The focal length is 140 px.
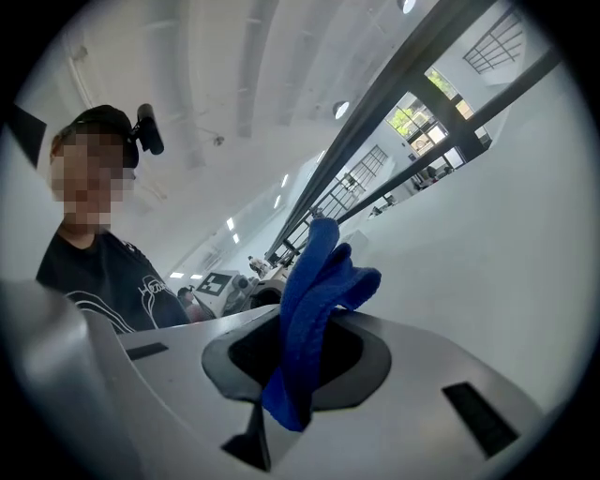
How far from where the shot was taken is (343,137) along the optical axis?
16.59 inches

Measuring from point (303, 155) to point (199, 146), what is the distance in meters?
3.211

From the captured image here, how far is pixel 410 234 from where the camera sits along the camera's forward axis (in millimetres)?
220

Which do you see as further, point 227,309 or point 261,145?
point 261,145

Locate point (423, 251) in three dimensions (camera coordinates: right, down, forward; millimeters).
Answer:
(183, 20, 169)

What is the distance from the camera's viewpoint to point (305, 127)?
4.037 m

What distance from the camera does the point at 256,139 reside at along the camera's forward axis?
337.8 cm

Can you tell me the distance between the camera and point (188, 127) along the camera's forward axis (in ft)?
6.192

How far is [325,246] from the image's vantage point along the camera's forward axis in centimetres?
9.8

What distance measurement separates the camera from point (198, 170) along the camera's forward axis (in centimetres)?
273.1

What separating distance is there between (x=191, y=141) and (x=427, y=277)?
3761 mm

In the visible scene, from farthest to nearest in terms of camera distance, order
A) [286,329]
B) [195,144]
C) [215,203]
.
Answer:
1. [215,203]
2. [195,144]
3. [286,329]

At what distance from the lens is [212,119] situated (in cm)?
216.4

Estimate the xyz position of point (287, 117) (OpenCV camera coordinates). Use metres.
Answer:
(-0.370, -3.766, 3.638)

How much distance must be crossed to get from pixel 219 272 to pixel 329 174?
0.561 m

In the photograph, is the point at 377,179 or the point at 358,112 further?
the point at 377,179

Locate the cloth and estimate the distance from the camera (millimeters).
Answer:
(313, 300), 80 millimeters

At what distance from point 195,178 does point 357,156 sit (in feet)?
19.117
